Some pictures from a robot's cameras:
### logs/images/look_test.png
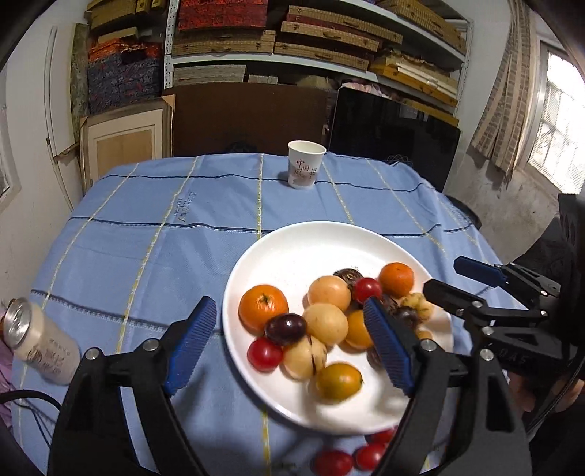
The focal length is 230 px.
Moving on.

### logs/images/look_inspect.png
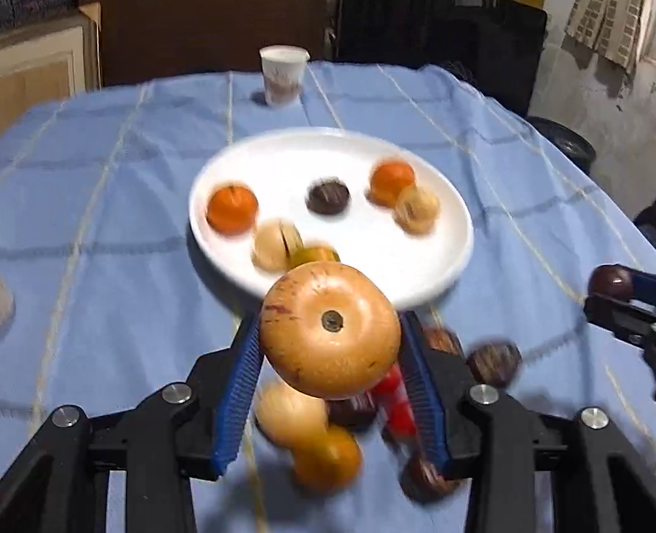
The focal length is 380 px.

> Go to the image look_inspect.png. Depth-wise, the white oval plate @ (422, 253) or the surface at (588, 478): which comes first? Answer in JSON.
{"value": "surface at (588, 478)"}
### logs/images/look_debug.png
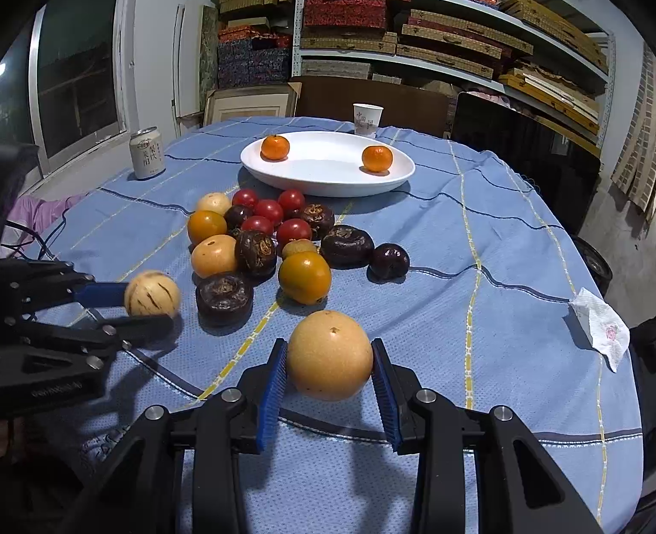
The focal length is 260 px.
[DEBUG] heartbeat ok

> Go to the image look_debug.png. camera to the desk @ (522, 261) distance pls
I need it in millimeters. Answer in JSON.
{"value_mm": 250}
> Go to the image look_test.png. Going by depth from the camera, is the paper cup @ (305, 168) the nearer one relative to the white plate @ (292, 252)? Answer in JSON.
{"value": false}
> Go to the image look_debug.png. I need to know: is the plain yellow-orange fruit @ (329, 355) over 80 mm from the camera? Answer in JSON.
{"value": true}
